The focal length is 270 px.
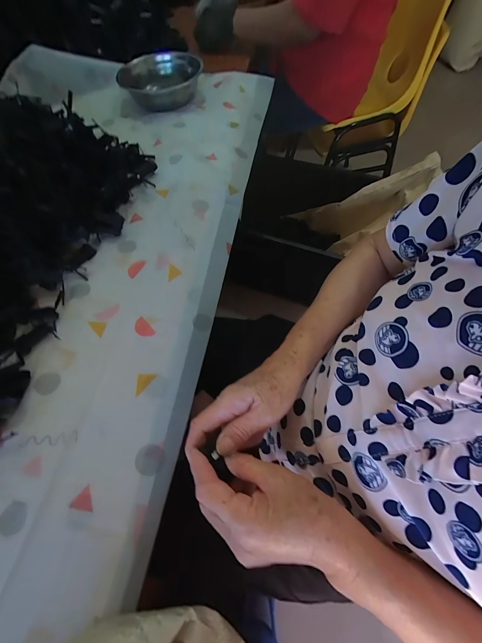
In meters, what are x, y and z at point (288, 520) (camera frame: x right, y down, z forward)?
(0.035, 0.148, 0.197)

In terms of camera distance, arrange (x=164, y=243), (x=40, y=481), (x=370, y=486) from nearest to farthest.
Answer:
1. (x=370, y=486)
2. (x=40, y=481)
3. (x=164, y=243)

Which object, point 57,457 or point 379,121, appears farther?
point 379,121

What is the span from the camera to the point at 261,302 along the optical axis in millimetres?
1069

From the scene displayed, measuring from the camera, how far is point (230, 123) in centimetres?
61.2

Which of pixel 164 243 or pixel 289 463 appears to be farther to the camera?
pixel 164 243

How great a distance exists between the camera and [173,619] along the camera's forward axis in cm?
22.7

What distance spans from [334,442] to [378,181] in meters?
0.919

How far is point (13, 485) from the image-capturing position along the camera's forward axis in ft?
0.959

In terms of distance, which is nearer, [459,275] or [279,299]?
[459,275]

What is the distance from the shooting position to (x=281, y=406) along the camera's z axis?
0.832 ft

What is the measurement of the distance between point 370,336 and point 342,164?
99.5 cm

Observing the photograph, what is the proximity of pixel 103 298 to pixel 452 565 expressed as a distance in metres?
0.464

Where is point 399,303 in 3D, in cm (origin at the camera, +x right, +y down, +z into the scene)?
(14.2, -1.6, 23.8)

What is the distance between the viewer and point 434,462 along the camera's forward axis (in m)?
0.183

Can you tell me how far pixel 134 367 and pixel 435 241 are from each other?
1.187ft

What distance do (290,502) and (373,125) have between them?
116.9 cm

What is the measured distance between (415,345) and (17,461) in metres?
0.428

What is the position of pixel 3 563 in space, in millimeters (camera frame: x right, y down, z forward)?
(-229, 233, 256)

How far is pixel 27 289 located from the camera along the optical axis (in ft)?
1.320

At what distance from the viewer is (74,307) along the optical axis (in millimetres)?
399

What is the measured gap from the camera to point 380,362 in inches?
9.50

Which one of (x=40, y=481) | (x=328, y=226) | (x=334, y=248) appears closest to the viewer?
(x=40, y=481)
